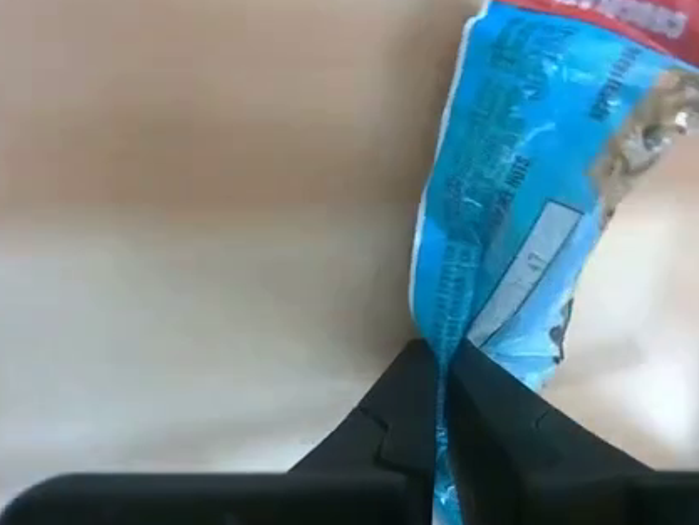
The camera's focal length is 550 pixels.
Give me the depth of the surface at x=119, y=187.
about 0.079 m
What is the distance between the surface at x=533, y=297 and the surface at x=490, y=374, measured point to point?
about 0.023 m
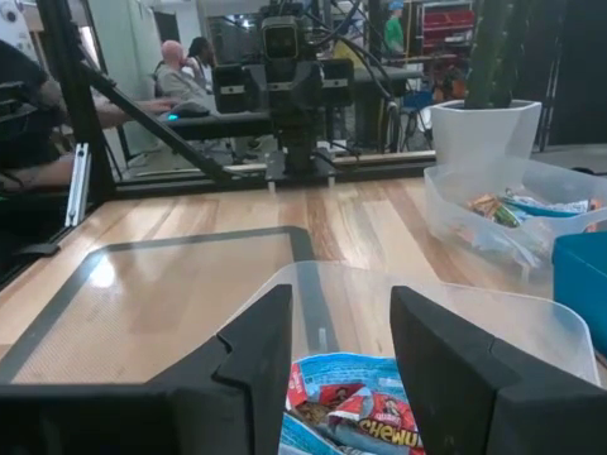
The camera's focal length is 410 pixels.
Give me the depth of the surface at x=167, y=271.
about 0.493 m
What is the distance between the surface at x=449, y=42 and the surface at x=479, y=157, measured point to point?
about 3.500 m
